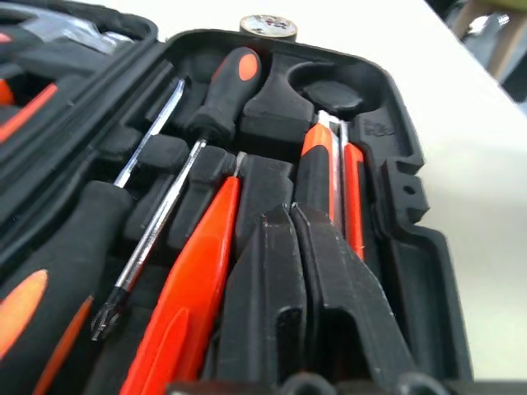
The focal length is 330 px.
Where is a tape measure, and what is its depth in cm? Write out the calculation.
Location: (272, 26)
Opposite edges: (240, 22), (297, 30)
Span in pixels = sqrt((297 - 240)^2 + (30 - 22)^2) = 58 px
Real span: about 4.1 cm
Depth = focal length * real span / span in pixels = 330 * 4.1 / 58 = 23.3 cm
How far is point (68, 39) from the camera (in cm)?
18.6
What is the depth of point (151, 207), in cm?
11.9
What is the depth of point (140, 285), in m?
0.103
